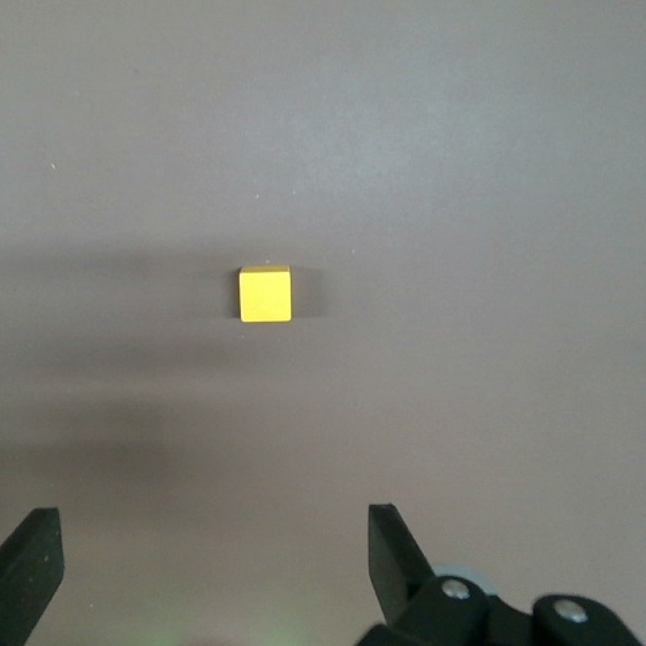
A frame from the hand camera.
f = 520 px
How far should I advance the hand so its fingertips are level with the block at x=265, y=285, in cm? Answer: 36.0
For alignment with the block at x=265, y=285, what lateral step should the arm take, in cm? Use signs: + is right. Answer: 3.0
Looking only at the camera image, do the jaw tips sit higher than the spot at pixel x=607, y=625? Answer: yes
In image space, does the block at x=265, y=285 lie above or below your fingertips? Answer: above
